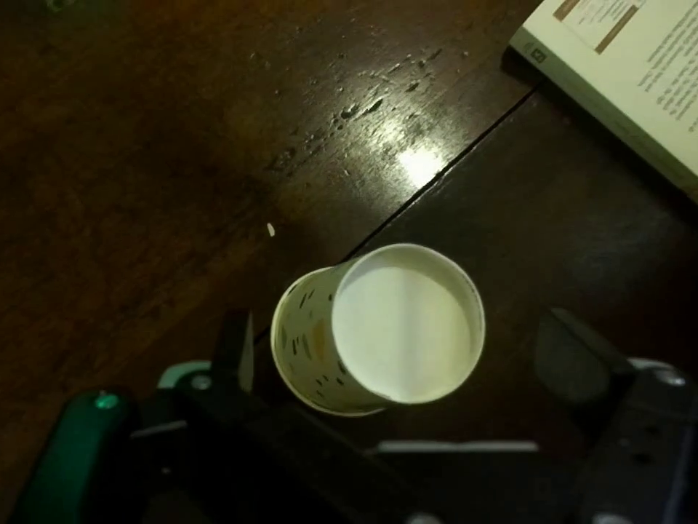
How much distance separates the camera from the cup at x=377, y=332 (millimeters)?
I'd estimate 198 mm.
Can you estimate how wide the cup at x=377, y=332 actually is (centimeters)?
I'd estimate 5.5 cm.
